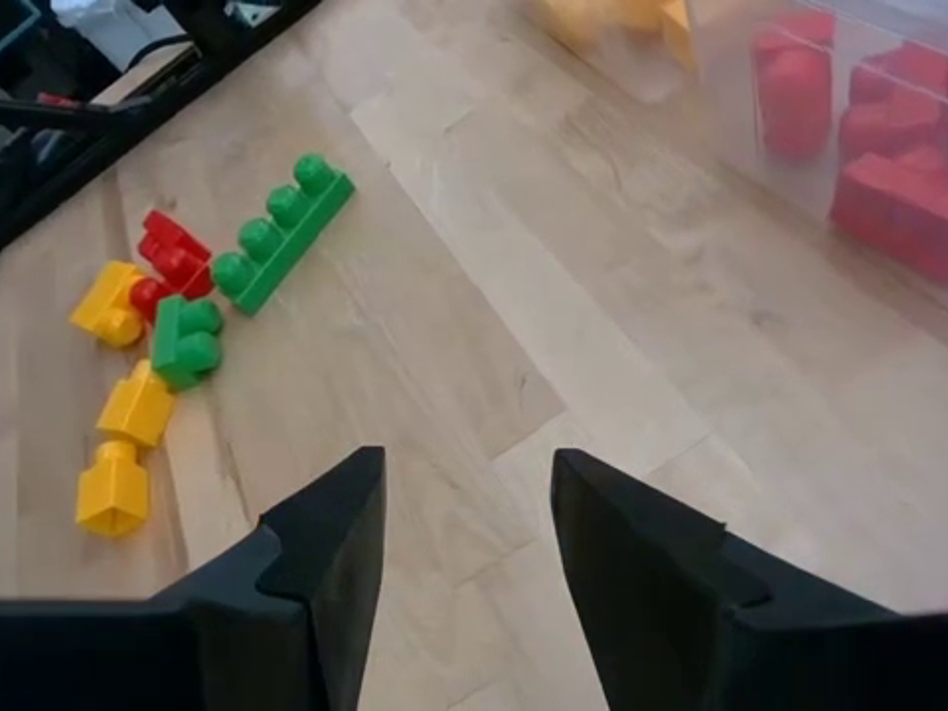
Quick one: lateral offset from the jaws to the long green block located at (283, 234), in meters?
0.108 metres left
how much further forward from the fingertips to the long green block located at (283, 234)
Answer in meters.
approximately 0.374 metres
